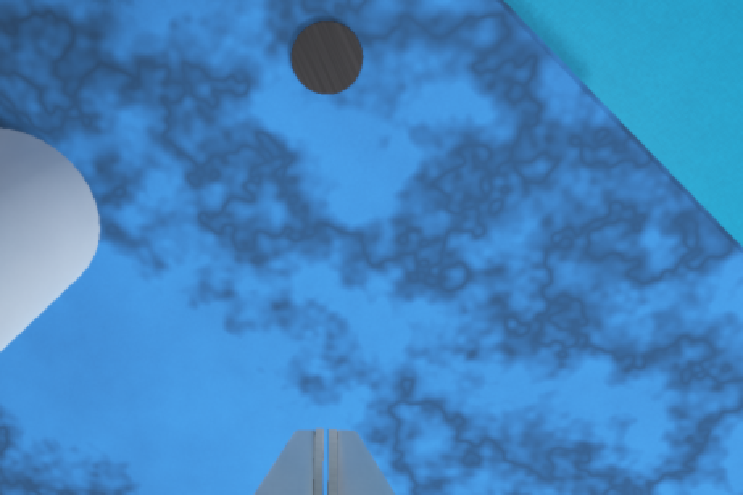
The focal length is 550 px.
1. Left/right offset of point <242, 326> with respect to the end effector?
Maybe 34 millimeters left.
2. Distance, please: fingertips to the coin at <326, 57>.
Around 118 millimeters to the coin at <326, 57>.
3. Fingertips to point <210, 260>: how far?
Close to 113 millimeters.
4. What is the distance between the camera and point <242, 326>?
Approximately 219 millimeters.
